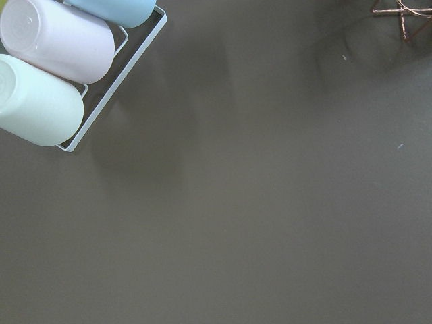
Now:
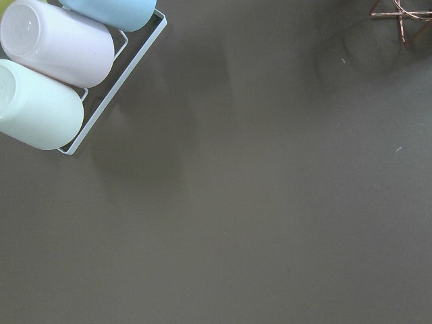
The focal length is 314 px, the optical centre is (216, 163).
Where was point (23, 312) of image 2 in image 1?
[22, 310]
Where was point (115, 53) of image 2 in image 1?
[116, 50]
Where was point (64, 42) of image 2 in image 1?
[64, 38]
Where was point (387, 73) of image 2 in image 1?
[388, 70]
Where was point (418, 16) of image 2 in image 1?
[420, 13]
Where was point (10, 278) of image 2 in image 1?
[10, 275]
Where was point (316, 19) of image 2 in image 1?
[317, 16]
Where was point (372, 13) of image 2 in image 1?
[374, 10]
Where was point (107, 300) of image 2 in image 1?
[107, 297]
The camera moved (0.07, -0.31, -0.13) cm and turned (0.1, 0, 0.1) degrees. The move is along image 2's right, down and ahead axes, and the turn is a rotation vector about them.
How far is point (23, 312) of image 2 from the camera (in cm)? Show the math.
Match in image 1: (22, 310)
Lens distortion: small
With the camera's turn undone = (22, 310) rotated by (-0.1, 0, -0.1) degrees = (22, 311)
Parallax in x = 22 - 23 = -1 px, too small to triangulate
Estimated depth ~ 39.3 cm
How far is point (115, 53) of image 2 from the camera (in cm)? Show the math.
Match in image 1: (116, 50)
Lens distortion: small
With the camera's turn undone = (116, 50) rotated by (-0.1, 0, -0.1) degrees = (116, 51)
Parallax in y = 51 - 53 = -2 px, too small to triangulate
Estimated depth ~ 42.6 cm
